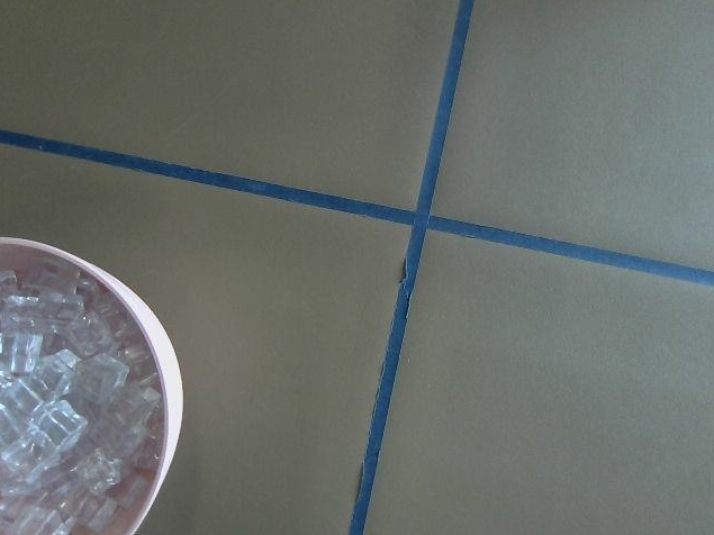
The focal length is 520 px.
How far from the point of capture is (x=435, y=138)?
1.240 ft

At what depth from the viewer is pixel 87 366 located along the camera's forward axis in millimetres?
322

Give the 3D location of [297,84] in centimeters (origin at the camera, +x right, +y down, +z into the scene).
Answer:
(-4.4, -13.5, 38.3)

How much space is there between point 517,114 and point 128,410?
331mm

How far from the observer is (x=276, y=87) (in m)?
0.384

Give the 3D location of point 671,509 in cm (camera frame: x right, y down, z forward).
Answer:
(22.2, 17.1, 36.6)

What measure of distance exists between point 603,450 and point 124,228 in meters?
0.382

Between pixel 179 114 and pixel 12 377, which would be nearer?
pixel 12 377

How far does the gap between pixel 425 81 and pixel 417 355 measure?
0.655 feet

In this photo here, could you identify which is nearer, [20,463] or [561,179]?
[20,463]

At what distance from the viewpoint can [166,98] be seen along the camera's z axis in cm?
38.7

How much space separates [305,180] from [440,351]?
0.519 feet

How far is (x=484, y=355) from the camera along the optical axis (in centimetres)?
37.3

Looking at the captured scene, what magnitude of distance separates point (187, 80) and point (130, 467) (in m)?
0.272

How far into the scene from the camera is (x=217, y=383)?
1.246 ft

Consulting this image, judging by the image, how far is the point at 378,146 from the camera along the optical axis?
37.9 cm

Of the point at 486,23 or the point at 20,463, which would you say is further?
the point at 486,23

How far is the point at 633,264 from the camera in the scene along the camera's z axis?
0.370 metres

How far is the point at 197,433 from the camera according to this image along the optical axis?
37.9 centimetres

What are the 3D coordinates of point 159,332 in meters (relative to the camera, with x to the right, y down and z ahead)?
(-0.120, 0.039, 0.316)

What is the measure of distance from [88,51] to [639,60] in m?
0.407
